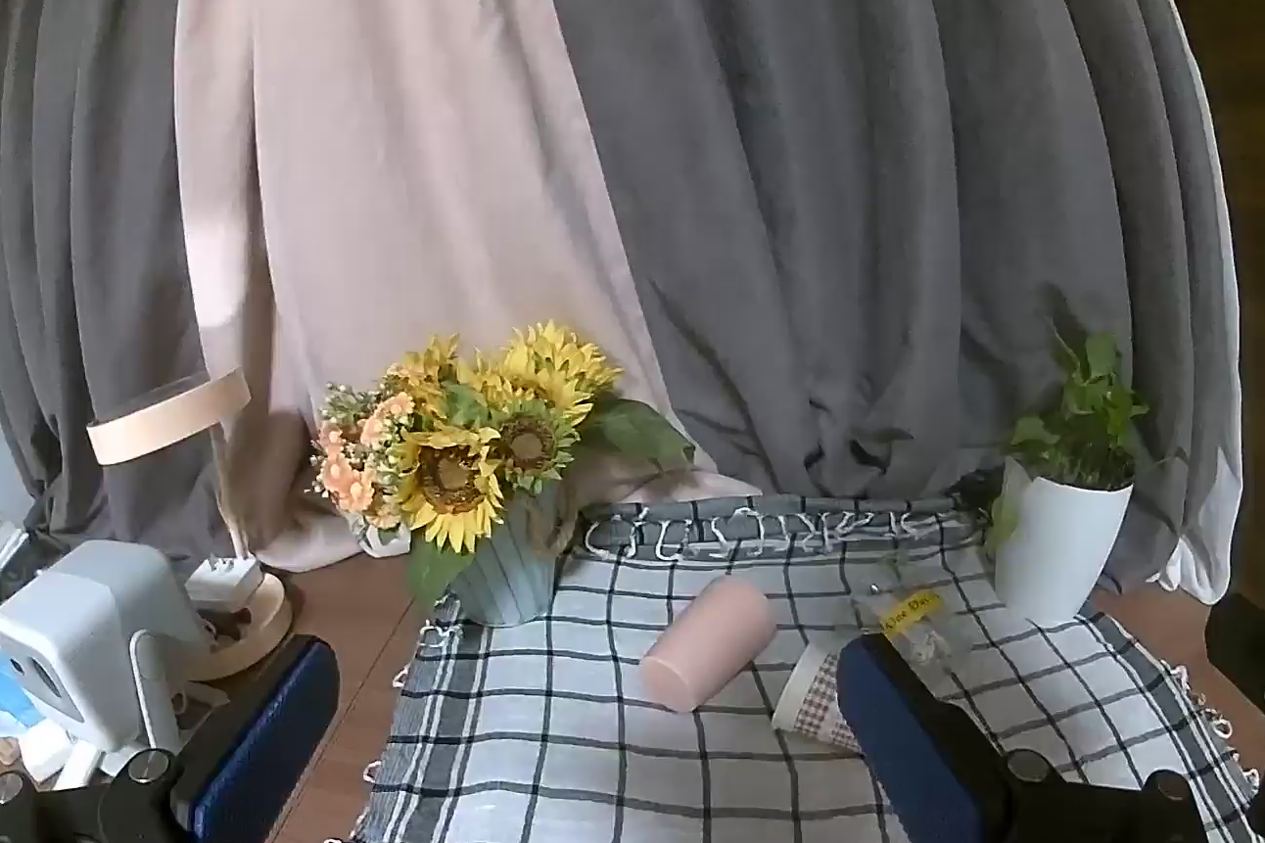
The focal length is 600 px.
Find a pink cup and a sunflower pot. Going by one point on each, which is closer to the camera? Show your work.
Pink cup: at (727, 624), depth: about 46.8 cm
Sunflower pot: at (509, 580), depth: about 55.9 cm
Comparison: 46.8 < 55.9
Closer: pink cup
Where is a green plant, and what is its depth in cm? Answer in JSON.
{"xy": [1075, 443], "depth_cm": 40.7}
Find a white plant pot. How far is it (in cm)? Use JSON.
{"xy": [1054, 553], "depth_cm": 43.2}
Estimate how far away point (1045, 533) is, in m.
0.43
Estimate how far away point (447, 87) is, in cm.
50.0
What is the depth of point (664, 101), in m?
0.48
